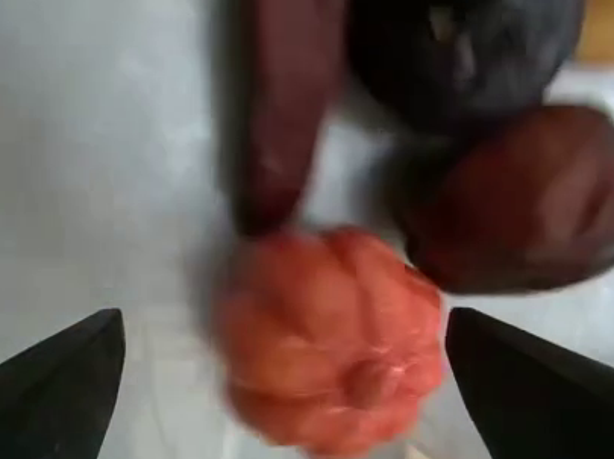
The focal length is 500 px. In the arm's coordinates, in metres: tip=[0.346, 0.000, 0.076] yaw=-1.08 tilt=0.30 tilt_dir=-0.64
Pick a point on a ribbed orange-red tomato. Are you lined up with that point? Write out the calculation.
Ribbed orange-red tomato: at (331, 344)
Where the gripper would land: (236, 278)
Error right in the picture ≈ 0.022 m
Error up in the picture ≈ -0.016 m
Picture right, in the arm's axes = (cos(yaw), sin(yaw)) = (cos(-1.08), sin(-1.08)) = (0.471, -0.882)
Picture up, in the arm's axes = (-sin(yaw), cos(yaw)) = (0.882, 0.471)
Move = error right × picture right + error up × picture up = 0.022 × (0.471, -0.882) + (-0.016) × (0.882, 0.471) = (-0.004, -0.027) m
Target = tip + move = (0.346, 0.000) + (-0.004, -0.027) = (0.342, -0.027) m
Length of the move = √((-0.004)² + (-0.027)²) = 0.027 m
Lined up (within 0.02 m)? 0.027 ≥ 0.02, so no
